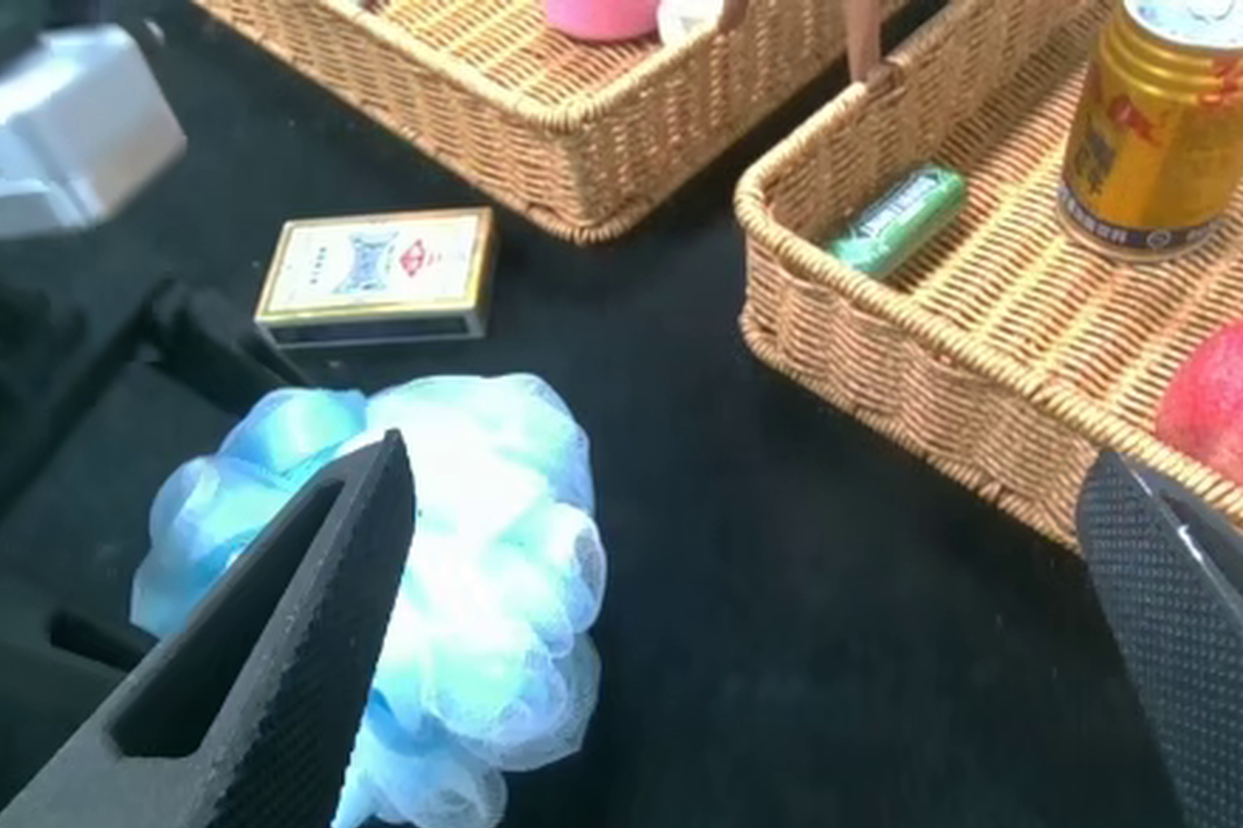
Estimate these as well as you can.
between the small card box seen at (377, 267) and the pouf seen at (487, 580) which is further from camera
the small card box
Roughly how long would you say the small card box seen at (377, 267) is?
close to 10 centimeters
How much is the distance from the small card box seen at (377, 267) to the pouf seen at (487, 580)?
Looks like 22 centimeters.
